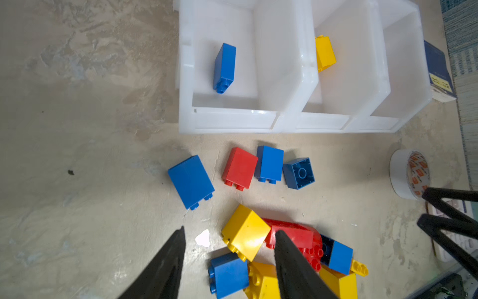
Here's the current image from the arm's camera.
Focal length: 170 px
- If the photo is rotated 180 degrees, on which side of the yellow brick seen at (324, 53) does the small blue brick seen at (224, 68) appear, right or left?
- Right
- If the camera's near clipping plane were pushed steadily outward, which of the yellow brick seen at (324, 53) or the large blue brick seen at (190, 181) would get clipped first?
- The large blue brick
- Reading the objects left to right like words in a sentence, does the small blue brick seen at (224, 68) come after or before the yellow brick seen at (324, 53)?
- Before
